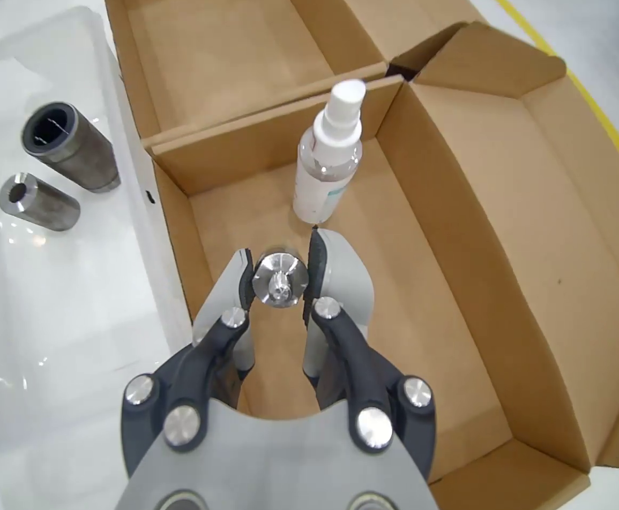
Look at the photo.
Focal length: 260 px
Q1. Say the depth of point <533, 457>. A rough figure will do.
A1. 19 cm or so.

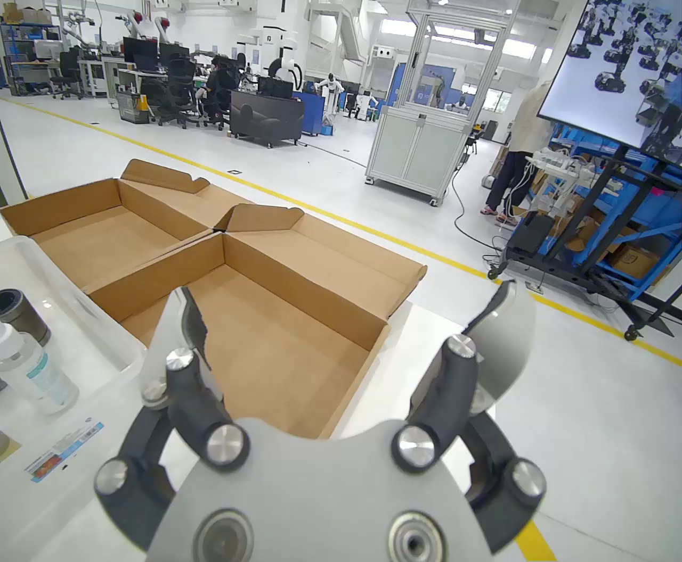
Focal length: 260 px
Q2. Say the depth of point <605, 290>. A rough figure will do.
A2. 168 cm or so.

